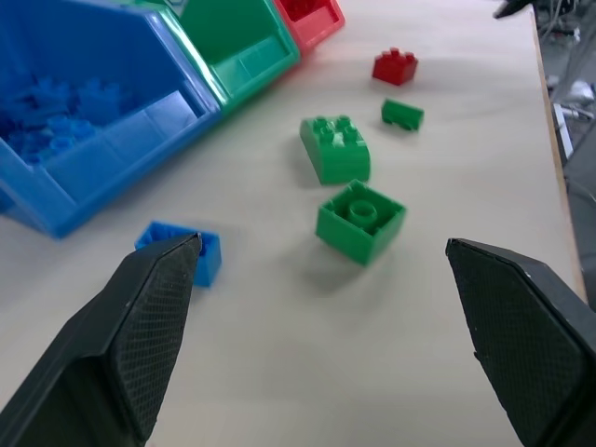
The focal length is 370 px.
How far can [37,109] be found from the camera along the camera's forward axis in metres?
0.252

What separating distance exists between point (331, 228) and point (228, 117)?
0.148m

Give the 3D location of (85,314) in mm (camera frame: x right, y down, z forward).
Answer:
(-37, 16, 63)

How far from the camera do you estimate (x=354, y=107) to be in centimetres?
30.0

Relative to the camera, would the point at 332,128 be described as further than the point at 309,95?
No

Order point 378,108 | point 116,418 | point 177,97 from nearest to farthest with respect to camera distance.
point 116,418 < point 177,97 < point 378,108

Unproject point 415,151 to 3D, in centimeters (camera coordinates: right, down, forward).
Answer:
(8.4, -5.2, 25.7)

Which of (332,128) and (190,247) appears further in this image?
(332,128)

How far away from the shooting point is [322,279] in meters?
0.173

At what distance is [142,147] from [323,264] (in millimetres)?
111

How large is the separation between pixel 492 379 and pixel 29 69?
320 mm

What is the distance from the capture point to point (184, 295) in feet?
0.296

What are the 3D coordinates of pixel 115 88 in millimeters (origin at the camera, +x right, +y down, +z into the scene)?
(-120, -90, 239)

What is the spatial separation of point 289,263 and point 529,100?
0.301m

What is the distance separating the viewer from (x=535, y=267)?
0.074 m

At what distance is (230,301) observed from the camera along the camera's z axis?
0.161 metres

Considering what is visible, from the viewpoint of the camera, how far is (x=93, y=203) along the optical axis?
16.7 centimetres

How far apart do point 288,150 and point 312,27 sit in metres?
0.163

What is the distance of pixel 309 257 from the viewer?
18.2 centimetres

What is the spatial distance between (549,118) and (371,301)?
10.44 inches

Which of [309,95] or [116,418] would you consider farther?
[309,95]

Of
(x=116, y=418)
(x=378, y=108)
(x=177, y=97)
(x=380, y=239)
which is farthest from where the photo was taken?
(x=378, y=108)

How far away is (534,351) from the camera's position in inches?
2.61
